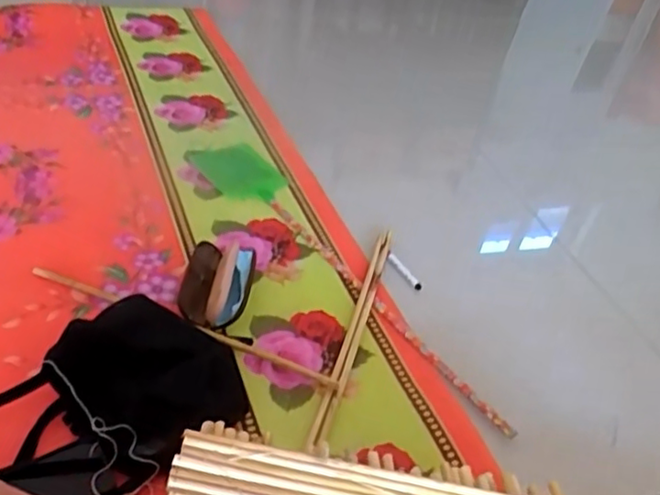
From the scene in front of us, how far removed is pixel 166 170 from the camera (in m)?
1.17

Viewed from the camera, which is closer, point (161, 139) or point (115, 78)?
point (161, 139)

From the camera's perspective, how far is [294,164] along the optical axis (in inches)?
53.41

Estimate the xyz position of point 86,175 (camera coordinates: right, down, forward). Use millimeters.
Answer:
(-434, -128, 1123)

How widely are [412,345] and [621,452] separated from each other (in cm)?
32.2

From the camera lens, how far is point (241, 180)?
1.18 metres

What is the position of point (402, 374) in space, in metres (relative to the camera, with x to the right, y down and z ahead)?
(0.103, 0.179, 0.890)

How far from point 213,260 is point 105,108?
0.50 meters

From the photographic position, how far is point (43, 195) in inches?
42.21

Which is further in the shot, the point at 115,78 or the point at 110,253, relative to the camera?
the point at 115,78

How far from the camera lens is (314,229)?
3.638 ft

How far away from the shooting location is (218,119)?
132.9 centimetres

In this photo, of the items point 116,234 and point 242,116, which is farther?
point 242,116

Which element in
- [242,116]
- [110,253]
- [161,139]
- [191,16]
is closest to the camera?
[110,253]

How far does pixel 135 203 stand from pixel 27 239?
0.18 meters

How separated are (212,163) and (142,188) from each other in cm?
14.3

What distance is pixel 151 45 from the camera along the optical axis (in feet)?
5.01

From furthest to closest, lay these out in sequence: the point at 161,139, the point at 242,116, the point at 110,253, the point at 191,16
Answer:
the point at 191,16 → the point at 242,116 → the point at 161,139 → the point at 110,253

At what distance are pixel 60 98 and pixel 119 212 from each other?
380mm

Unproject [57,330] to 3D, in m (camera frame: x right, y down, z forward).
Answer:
(-0.367, 0.112, 0.849)

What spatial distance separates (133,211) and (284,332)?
14.09 inches

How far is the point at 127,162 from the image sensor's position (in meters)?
1.17

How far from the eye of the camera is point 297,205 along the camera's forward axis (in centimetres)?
115.6
